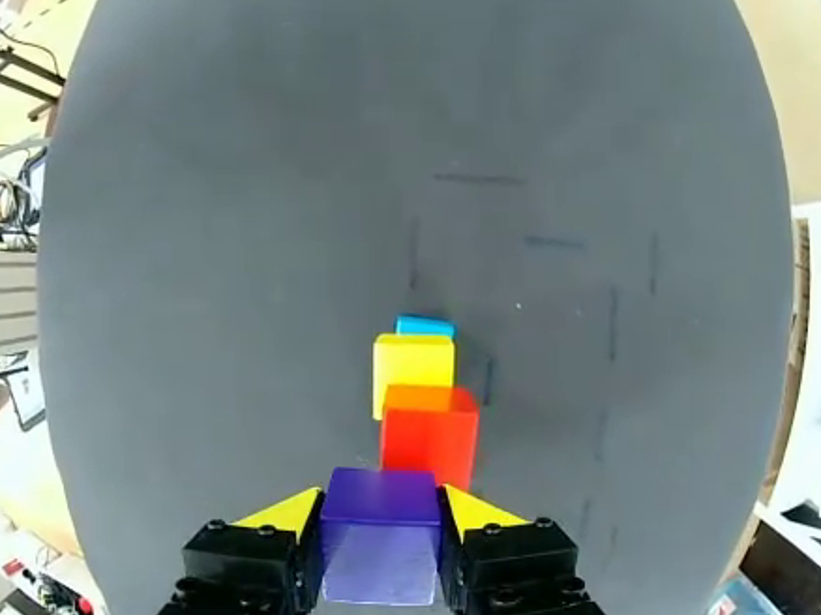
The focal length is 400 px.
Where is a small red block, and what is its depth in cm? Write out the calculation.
Pixel: (430, 422)
Opposite edges: (381, 428), (474, 440)
Apparent size = √((474 − 381)² + (440 − 428)²) = 94 px
Real size ≈ 2.9 cm
Distance = focal length × real size ÷ apparent size = 400 × 2.9 ÷ 94 = 12.3 cm
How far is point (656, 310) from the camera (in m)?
0.222
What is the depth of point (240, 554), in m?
0.067
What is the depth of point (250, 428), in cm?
24.8
